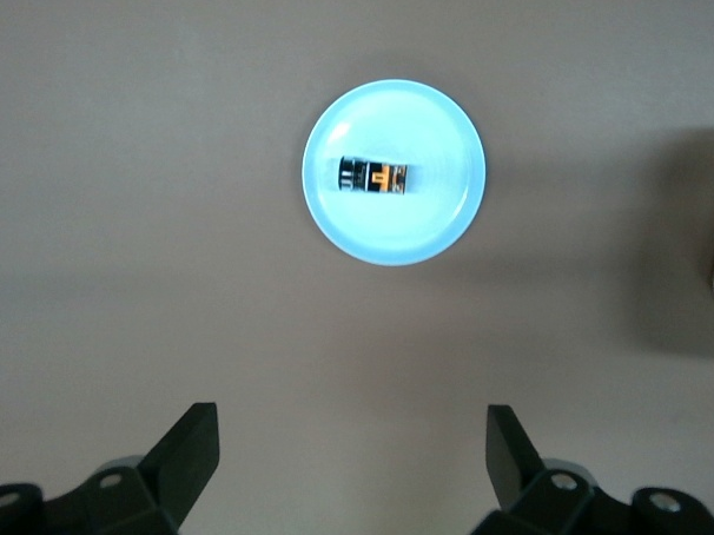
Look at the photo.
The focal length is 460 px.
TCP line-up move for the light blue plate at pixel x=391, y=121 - right 2.1cm; up 17.2cm
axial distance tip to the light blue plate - 31.1cm
